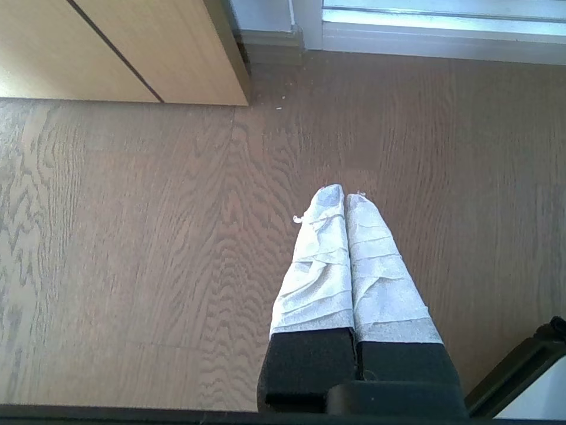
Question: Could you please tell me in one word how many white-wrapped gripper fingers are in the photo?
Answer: Two

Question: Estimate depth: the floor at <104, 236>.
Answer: 683 millimetres

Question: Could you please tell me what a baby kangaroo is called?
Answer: A joey

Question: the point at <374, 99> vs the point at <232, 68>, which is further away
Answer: The point at <374, 99>

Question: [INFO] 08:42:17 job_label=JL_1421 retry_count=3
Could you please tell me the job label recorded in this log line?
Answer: JL_1421

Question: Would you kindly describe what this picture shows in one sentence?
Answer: A black gripper with its tips wrapped in white material points across a brown wood-grain floor, with light wooden furniture at the upper left and a pale frame at the top right.

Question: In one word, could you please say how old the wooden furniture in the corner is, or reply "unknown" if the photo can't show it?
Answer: Unknown

